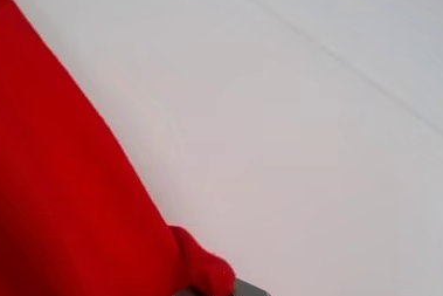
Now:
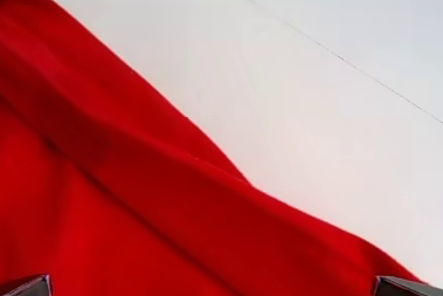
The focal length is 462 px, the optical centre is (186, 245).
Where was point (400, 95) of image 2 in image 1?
out of view
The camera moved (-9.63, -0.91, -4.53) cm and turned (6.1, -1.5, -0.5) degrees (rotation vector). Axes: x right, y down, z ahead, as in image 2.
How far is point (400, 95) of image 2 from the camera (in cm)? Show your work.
Match in image 1: out of view, so can't triangulate
Estimated depth ≈ 30.4 cm
